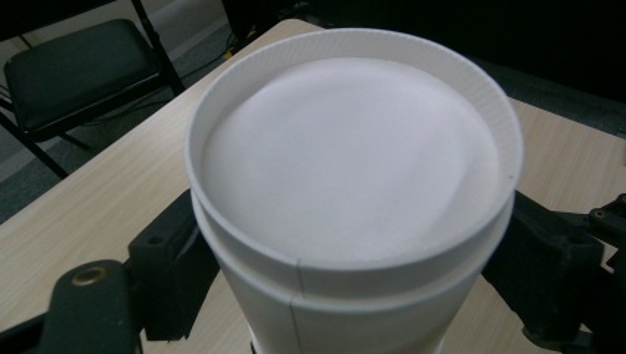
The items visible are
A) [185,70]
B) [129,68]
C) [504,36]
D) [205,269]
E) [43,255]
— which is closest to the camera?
[205,269]

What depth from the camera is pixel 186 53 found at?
162.8 centimetres

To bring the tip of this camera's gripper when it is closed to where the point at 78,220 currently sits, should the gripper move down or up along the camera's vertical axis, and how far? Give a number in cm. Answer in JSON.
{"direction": "down", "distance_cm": 4.0}

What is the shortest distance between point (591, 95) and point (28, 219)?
1623 mm

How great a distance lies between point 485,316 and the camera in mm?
265

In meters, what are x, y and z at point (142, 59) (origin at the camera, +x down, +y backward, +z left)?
(-0.333, -0.901, 0.483)

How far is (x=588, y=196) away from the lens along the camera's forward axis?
1.042 ft

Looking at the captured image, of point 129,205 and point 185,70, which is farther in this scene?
point 185,70

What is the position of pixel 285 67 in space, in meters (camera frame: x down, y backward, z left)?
(-0.031, -0.091, 0.008)

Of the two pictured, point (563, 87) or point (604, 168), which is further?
point (563, 87)

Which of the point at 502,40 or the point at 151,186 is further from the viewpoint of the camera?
the point at 502,40

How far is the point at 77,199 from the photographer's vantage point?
0.361 m

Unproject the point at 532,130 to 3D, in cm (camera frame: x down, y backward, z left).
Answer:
(-5.4, -36.8, -25.4)

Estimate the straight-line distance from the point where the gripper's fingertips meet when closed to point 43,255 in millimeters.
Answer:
363

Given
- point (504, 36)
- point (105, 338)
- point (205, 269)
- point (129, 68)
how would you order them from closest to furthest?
point (105, 338), point (205, 269), point (129, 68), point (504, 36)

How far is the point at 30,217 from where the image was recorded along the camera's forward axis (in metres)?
0.352

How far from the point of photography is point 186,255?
0.072 m

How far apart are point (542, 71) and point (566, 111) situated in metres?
0.177

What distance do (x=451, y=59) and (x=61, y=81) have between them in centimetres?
109.0

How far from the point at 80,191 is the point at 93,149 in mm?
1149

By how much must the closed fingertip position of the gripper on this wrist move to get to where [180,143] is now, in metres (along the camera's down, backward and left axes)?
(-0.049, -0.285, 0.175)

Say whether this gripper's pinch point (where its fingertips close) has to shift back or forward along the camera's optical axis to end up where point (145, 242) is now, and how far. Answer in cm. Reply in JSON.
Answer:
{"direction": "back", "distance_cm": 4.6}

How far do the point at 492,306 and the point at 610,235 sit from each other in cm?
10.3

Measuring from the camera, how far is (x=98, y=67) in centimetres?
89.5

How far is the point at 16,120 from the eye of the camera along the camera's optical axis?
827 millimetres

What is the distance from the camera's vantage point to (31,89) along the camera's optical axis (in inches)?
33.79

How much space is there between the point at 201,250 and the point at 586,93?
152.6cm
